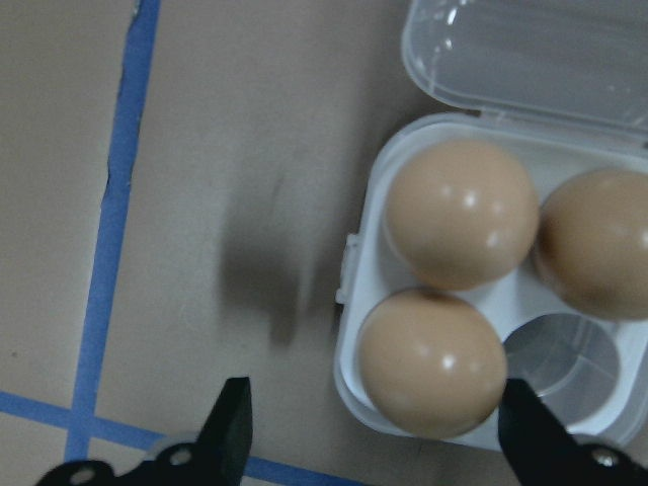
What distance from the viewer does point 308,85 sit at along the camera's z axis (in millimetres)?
172

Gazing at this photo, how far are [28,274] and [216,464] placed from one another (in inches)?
5.26

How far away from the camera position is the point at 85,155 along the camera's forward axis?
7.10 inches

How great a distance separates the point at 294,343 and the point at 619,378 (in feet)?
0.390

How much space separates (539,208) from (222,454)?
0.107m

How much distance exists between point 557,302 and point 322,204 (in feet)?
0.292

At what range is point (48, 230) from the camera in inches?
7.36

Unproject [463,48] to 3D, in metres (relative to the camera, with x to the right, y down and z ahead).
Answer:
(0.047, -0.069, 0.165)

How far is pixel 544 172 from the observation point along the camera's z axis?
0.144 m

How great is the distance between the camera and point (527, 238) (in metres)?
0.128

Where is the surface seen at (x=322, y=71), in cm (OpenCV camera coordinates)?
(-0.2, -6.3, 17.1)

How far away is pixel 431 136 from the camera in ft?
0.473

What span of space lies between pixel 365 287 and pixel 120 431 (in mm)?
131

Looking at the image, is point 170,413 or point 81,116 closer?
point 81,116

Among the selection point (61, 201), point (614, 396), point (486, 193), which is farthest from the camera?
point (61, 201)

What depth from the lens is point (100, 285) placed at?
19.1 cm

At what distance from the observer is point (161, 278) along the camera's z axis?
0.189 metres

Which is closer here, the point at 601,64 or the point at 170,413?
the point at 601,64

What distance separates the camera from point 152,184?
18.2cm

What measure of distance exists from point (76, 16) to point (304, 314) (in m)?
0.140

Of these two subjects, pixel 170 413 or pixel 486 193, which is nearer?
pixel 486 193

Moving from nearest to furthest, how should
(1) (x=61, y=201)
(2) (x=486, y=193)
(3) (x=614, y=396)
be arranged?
(2) (x=486, y=193)
(3) (x=614, y=396)
(1) (x=61, y=201)

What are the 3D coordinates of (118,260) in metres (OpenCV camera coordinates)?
(-0.084, 0.007, 0.188)
